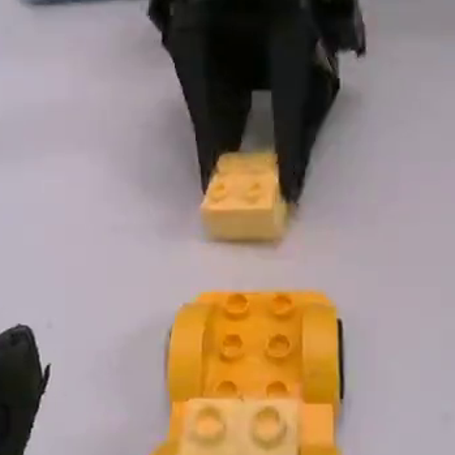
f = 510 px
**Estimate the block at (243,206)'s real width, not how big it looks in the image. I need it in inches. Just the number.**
1.3

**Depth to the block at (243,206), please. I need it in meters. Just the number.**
0.220

